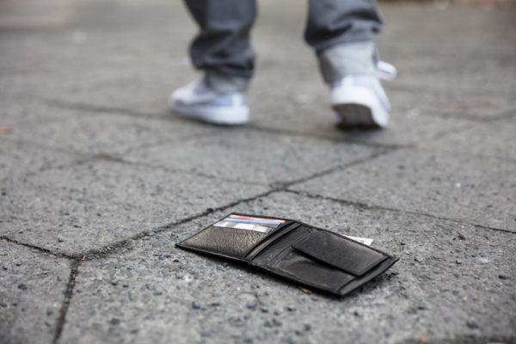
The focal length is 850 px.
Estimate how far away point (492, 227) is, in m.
0.910
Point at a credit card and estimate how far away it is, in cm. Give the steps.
Pixel: (243, 226)
Endpoints: (213, 224), (272, 230)
Size in pixels = √((272 - 213)² + (230 - 224)²) = 59 px
True size ≈ 6.0 cm
Distance = focal length × true size / size in pixels = 850 × 6.0 / 59 = 86.4 cm
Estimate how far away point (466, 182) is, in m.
1.048
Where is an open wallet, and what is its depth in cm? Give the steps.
Pixel: (291, 251)
Endpoints: (176, 244), (384, 270)
Size in pixels = √((384 - 176)² + (270 - 244)²) = 210 px
True size ≈ 20.2 cm
Distance = focal length × true size / size in pixels = 850 × 20.2 / 210 = 81.8 cm
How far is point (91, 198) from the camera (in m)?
0.989
